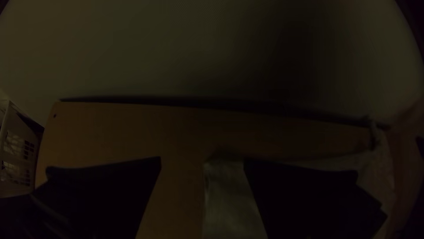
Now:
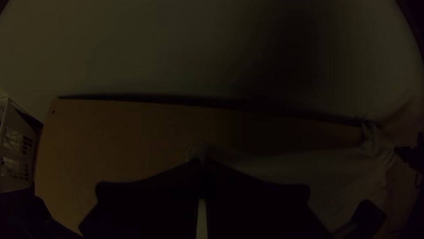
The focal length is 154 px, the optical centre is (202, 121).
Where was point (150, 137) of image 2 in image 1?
[164, 144]
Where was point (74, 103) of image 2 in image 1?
[77, 106]
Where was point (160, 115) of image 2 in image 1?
[175, 119]
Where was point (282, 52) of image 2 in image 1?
[306, 50]
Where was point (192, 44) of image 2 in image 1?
[214, 39]
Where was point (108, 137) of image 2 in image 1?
[116, 144]
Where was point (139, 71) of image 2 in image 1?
[151, 70]
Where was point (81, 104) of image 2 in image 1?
[85, 107]
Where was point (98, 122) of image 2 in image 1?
[104, 127]
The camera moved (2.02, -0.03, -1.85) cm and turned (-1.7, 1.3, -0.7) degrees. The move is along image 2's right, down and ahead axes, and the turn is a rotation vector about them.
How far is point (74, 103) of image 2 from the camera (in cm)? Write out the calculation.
In image 1: (77, 106)
Lens distortion: too large to triangulate
Depth ≈ 20.5 cm
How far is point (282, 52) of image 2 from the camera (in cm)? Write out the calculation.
In image 1: (306, 50)
Lens distortion: too large to triangulate
Depth ≈ 14.1 cm
